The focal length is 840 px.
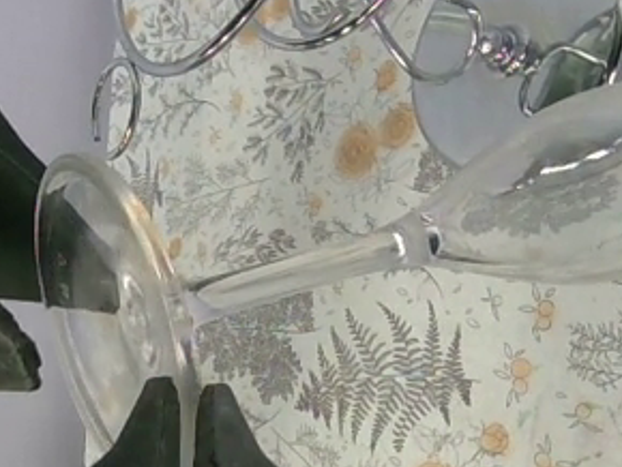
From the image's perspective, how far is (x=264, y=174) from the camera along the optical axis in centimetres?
67.9

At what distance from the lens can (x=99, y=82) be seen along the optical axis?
35.13 inches

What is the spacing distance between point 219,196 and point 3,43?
0.349 m

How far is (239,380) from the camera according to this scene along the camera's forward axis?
0.672 meters

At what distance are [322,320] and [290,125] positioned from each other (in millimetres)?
158

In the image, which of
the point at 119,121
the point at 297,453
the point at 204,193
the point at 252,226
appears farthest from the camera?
the point at 119,121

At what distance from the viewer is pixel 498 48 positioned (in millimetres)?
484

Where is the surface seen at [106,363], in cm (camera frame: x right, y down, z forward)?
(-4.4, 2.8, 17.4)

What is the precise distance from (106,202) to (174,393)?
49 millimetres

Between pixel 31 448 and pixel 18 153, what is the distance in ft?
2.598

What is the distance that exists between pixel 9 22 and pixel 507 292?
0.647 m

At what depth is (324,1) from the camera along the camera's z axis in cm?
64.9

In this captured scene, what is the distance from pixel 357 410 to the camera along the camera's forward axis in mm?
573

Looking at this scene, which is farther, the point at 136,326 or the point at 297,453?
the point at 297,453

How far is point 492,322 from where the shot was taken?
0.503 metres

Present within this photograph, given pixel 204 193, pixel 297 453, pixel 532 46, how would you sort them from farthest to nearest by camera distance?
pixel 204 193 > pixel 297 453 > pixel 532 46

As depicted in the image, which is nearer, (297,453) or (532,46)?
(532,46)

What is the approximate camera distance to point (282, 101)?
0.673 m

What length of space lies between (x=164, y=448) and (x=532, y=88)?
418mm

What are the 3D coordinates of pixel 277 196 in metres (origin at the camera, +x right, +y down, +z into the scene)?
(-0.028, -0.029, 0.664)

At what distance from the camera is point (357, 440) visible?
1.868 feet

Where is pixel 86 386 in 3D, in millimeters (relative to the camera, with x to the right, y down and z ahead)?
(-50, 34, 180)

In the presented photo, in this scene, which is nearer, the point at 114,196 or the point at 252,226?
the point at 114,196
